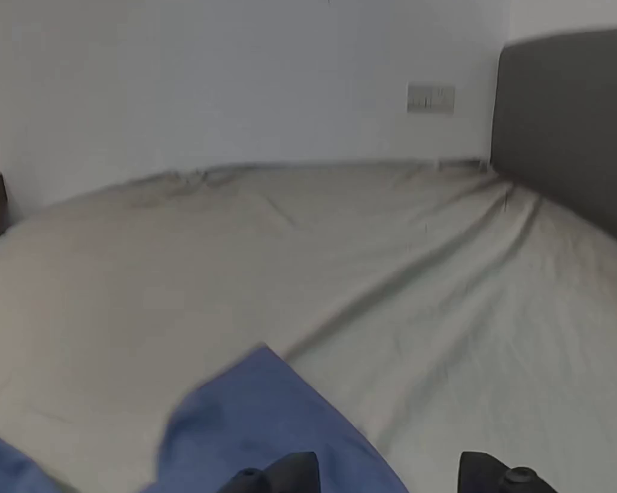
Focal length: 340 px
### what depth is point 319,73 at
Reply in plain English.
As far as I can tell, point 319,73 is 1143 millimetres from the camera.

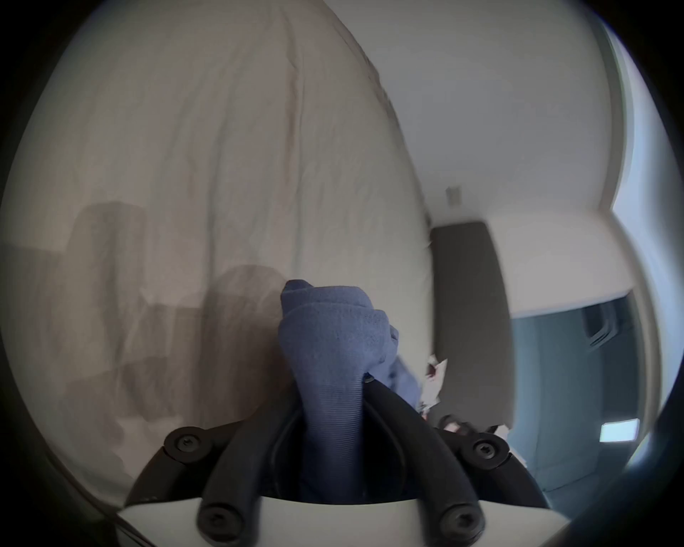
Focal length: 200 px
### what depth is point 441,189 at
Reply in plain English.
As far as I can tell, point 441,189 is 1283 millimetres from the camera.

